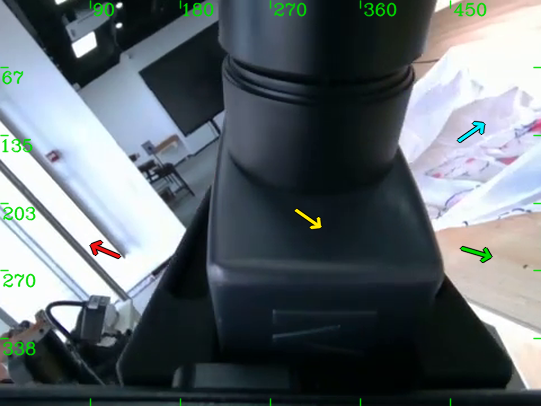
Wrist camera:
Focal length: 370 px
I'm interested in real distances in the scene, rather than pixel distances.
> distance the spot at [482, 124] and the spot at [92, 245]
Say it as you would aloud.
Three hundred fifty-one centimetres
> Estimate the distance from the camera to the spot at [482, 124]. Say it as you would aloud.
Fifty-seven centimetres
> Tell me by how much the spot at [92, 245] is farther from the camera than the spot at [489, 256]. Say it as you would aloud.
Three hundred five centimetres
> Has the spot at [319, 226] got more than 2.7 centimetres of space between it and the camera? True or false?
True
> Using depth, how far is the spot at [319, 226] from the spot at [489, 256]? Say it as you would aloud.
Thirty-seven centimetres
